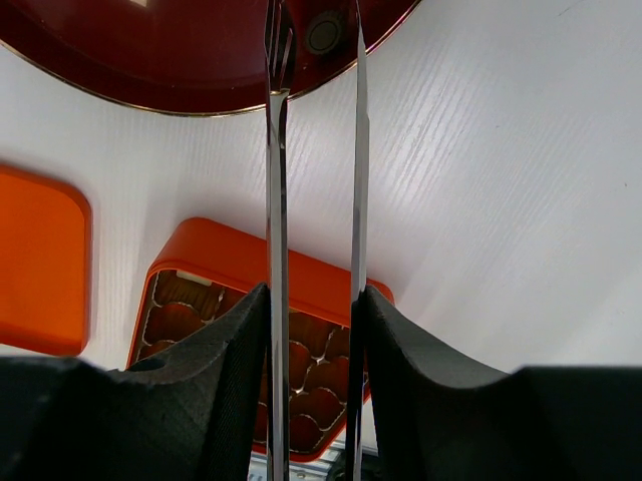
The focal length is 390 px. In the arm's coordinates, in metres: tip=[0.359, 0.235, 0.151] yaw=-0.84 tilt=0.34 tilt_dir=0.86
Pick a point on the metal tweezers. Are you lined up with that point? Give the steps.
Metal tweezers: at (279, 27)
Where the gripper would land: (327, 165)
Error right in the image ≈ -0.017 m
Error up in the image ≈ 0.085 m
Image right, in the arm's axes = (cos(yaw), sin(yaw)) = (cos(-0.84), sin(-0.84)) = (0.667, -0.745)
Image up, in the arm's axes = (-sin(yaw), cos(yaw)) = (0.745, 0.667)
Move = error right × image right + error up × image up = -0.017 × (0.667, -0.745) + 0.085 × (0.745, 0.667) = (0.052, 0.069) m
Goal = tip + move = (0.359, 0.235) + (0.052, 0.069) = (0.411, 0.304) m
Distance to move = √(0.052² + 0.069²) = 0.086 m
Lined up (within 0.02 m)? 0.086 ≥ 0.02, so no
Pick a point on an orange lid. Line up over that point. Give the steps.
Orange lid: at (45, 214)
Where the gripper would land: (327, 165)
Error right in the image ≈ -0.208 m
Error up in the image ≈ -0.042 m
Image right, in the arm's axes = (cos(yaw), sin(yaw)) = (cos(-0.84), sin(-0.84)) = (0.667, -0.745)
Image up, in the arm's axes = (-sin(yaw), cos(yaw)) = (0.745, 0.667)
Move = error right × image right + error up × image up = -0.208 × (0.667, -0.745) + (-0.042) × (0.745, 0.667) = (-0.170, 0.127) m
Goal = tip + move = (0.359, 0.235) + (-0.170, 0.127) = (0.189, 0.362) m
Distance to move = √((-0.170)² + 0.127²) = 0.212 m
Lined up before the move (within 0.02 m)? 0.212 ≥ 0.02, so no
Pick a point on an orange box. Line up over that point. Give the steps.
Orange box: at (211, 263)
Where the gripper would land: (327, 165)
Error right in the image ≈ -0.073 m
Error up in the image ≈ -0.051 m
Image right, in the arm's axes = (cos(yaw), sin(yaw)) = (cos(-0.84), sin(-0.84)) = (0.667, -0.745)
Image up, in the arm's axes = (-sin(yaw), cos(yaw)) = (0.745, 0.667)
Move = error right × image right + error up × image up = -0.073 × (0.667, -0.745) + (-0.051) × (0.745, 0.667) = (-0.087, 0.020) m
Goal = tip + move = (0.359, 0.235) + (-0.087, 0.020) = (0.272, 0.255) m
Distance to move = √((-0.087)² + 0.020²) = 0.089 m
Lined up before the move (within 0.02 m)? 0.089 ≥ 0.02, so no
